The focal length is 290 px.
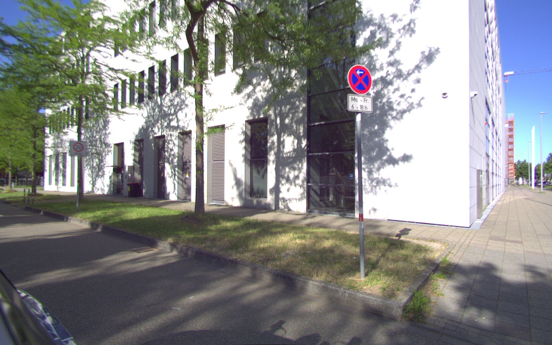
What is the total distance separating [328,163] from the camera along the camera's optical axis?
30.0m

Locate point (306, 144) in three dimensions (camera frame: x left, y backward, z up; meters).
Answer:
(-1.42, -11.83, 1.08)

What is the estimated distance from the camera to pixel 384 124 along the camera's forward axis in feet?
32.1

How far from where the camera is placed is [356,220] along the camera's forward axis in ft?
30.6

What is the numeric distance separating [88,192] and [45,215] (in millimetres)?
16892

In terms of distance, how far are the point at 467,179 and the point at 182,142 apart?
49.5ft

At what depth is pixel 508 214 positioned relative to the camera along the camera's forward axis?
10.9m

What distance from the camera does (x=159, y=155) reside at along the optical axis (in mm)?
19921

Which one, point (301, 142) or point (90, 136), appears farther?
point (90, 136)

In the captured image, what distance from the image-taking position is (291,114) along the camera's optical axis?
12358mm

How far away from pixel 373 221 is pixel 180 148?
515 inches

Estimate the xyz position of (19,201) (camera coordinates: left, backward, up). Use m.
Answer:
(17.33, -19.72, -2.03)

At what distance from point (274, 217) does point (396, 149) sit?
4761mm

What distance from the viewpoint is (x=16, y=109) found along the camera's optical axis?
21390 mm

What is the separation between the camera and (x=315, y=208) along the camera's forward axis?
13668 millimetres

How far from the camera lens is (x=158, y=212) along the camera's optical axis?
11.5 meters

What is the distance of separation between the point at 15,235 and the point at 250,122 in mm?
9768

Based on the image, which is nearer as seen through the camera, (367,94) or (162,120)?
(367,94)

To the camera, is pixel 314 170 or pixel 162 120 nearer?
pixel 314 170

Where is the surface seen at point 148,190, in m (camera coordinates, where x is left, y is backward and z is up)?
(8.73, -20.27, -1.30)

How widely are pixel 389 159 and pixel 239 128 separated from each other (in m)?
7.50

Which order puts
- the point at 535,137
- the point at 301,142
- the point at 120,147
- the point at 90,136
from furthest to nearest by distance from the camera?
the point at 535,137 > the point at 90,136 > the point at 120,147 > the point at 301,142

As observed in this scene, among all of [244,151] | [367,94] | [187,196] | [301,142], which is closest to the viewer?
[367,94]
